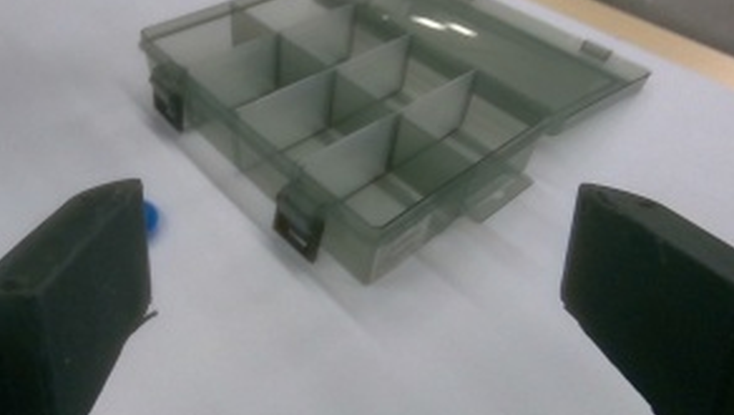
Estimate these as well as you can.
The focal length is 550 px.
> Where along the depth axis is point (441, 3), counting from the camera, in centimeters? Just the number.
43.6
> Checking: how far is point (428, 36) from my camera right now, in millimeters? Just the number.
402
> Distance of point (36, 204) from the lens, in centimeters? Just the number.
25.6
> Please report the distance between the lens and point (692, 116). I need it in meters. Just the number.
0.377
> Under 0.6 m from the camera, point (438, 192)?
Yep.
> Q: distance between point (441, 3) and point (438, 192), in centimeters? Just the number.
25.3
